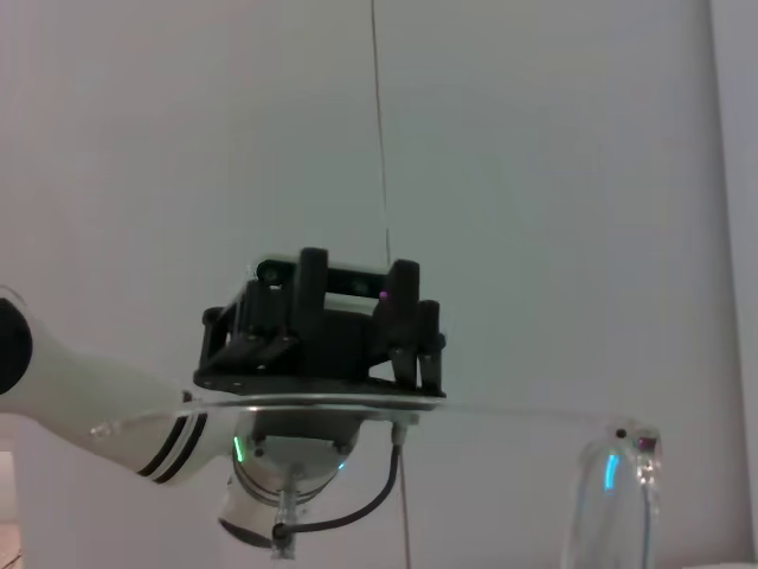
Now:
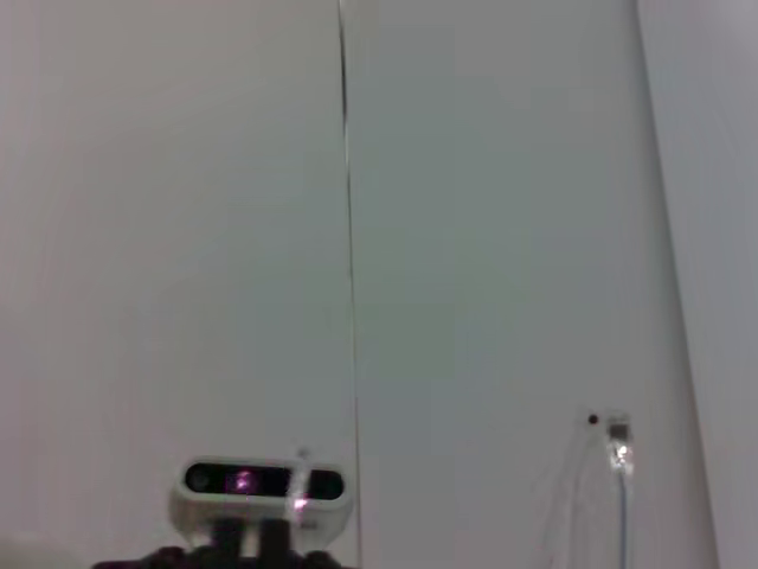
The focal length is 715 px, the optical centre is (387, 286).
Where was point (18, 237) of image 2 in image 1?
[30, 63]
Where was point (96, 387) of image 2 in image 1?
[128, 216]
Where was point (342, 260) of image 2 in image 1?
[367, 81]
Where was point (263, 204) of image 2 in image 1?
[281, 21]
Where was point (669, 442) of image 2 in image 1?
[697, 260]
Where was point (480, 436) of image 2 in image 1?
[508, 259]
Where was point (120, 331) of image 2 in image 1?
[145, 160]
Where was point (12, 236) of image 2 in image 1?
[24, 62]
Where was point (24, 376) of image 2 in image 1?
[55, 207]
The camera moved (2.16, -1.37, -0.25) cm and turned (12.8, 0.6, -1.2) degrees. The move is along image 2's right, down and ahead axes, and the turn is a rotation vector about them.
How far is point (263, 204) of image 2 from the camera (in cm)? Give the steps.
Same point in image 1: (281, 21)
Lens distortion: small
Without the rotation = (281, 21) rotated by (-12.8, -0.6, 1.2) degrees = (283, 189)
Disparity in x = 283 - 263 = 20 px
Pixels from centre = 283 - 387 = -104 px
Depth = (focal length * move right - pixels from centre * move ahead) / disparity = (715 * 2.16 - (-104) * (-0.25)) / 20 = (1544.4 - 26) / 20 = 1518.4 / 20 = 75.9 cm
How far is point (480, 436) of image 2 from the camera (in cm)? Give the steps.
Same point in image 1: (508, 259)
Lens distortion: small
Without the rotation = (508, 259) rotated by (-12.8, -0.6, 1.2) degrees = (501, 423)
Disparity in x = 501 - 480 = 21 px
Pixels from centre = 501 - 387 = 114 px
Depth = (focal length * move right - pixels from centre * move ahead) / disparity = (715 * 2.16 - 114 * (-0.25)) / 21 = (1544.4 - (-28.5)) / 21 = 1572.9 / 21 = 74.9 cm
